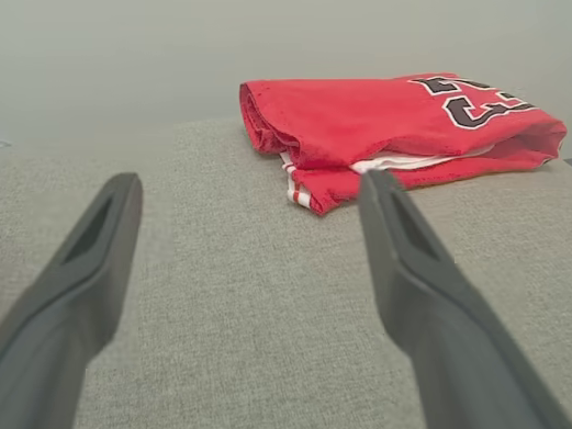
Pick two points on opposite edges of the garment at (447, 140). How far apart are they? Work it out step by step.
Actual size ≈ 21.8 cm
Edges: (255, 148), (563, 136)
Size in pixels = √((563 − 255)² + (148 − 136)²) = 308 px
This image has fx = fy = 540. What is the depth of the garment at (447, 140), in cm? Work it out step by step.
Distance = focal length × actual size ÷ size in pixels = 540 × 21.8 ÷ 308 = 38.2 cm
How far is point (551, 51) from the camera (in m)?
0.810
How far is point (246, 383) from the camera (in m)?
0.231
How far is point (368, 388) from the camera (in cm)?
22.5
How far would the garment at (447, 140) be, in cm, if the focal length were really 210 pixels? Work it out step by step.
Distance = focal length × actual size ÷ size in pixels = 210 × 21.8 ÷ 308 = 14.9 cm
